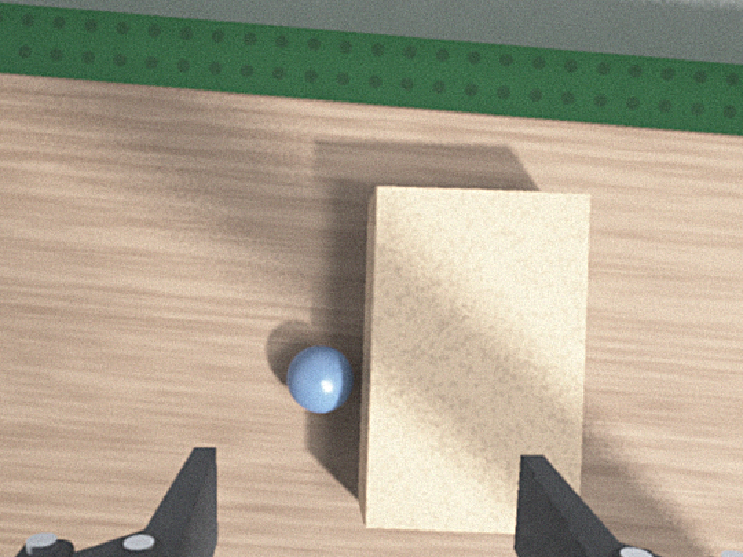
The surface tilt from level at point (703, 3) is 90 degrees.
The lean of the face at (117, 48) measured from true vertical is 90 degrees.
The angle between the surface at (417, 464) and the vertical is 90 degrees.
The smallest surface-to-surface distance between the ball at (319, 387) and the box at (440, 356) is 0.007 m.
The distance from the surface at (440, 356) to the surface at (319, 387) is 0.071 m.
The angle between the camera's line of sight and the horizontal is 84 degrees.
